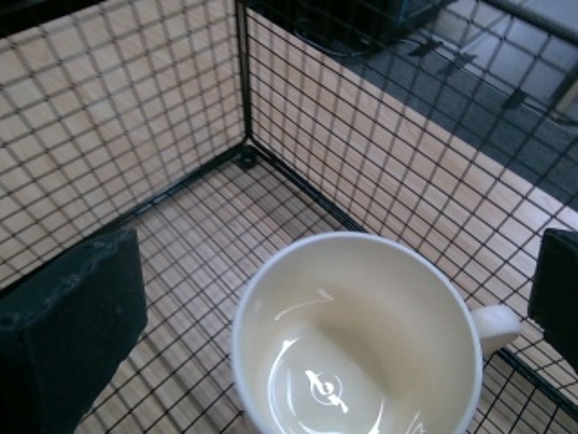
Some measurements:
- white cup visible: Yes
